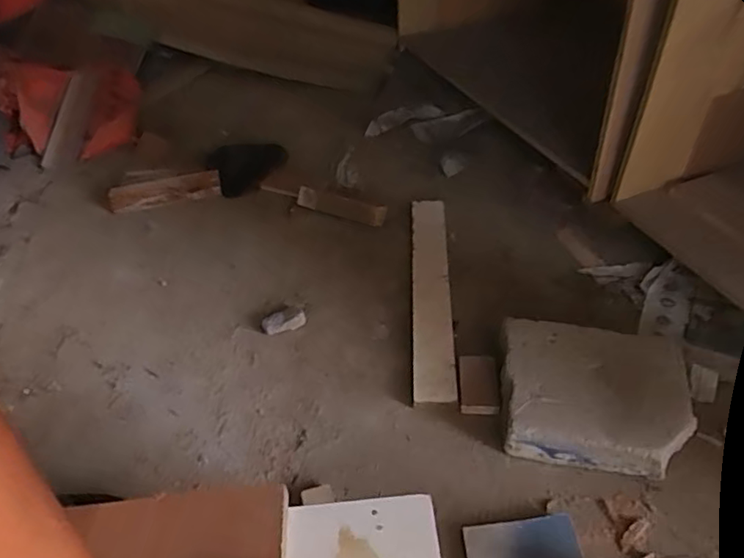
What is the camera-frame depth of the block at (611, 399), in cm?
82.0
